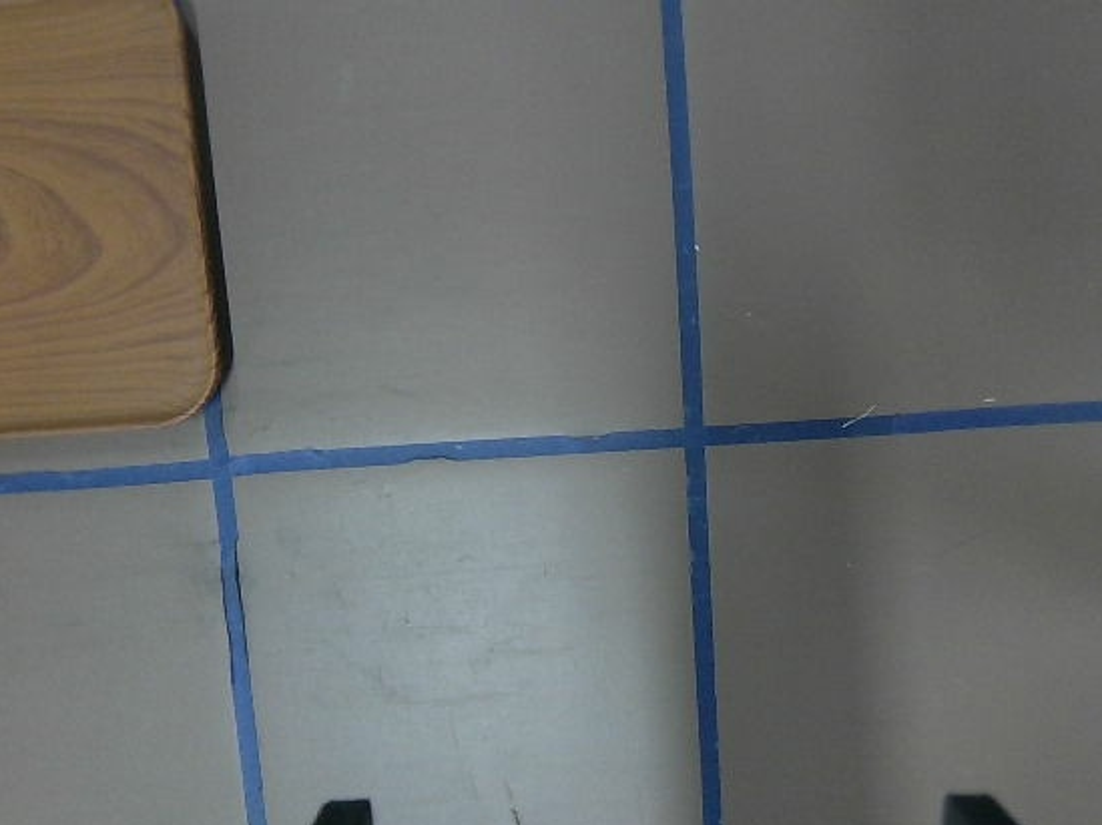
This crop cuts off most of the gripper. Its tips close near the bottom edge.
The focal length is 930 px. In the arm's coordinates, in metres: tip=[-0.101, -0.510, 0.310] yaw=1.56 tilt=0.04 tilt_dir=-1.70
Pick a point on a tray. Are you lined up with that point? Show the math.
Tray: at (53, 223)
Going straight down, the gripper lands at: (630, 535)
Error right in the picture ~ -0.287 m
Error up in the picture ~ 0.159 m
Picture right, in the arm's axes = (cos(yaw), sin(yaw)) = (cos(1.56), sin(1.56)) = (0.011, 1.000)
Picture up, in the arm's axes = (-sin(yaw), cos(yaw)) = (-1.000, 0.011)
Move = error right * picture right + error up * picture up = -0.287 * (0.011, 1.000) + 0.159 * (-1.000, 0.011) = (-0.162, -0.285) m
New position = tip + move = (-0.101, -0.510) + (-0.162, -0.285) = (-0.263, -0.795) m
Length of the move = sqrt((-0.162)**2 + (-0.285)**2) = 0.328 m
Lined up (within 0.02 m)? 0.328 >= 0.02, so no
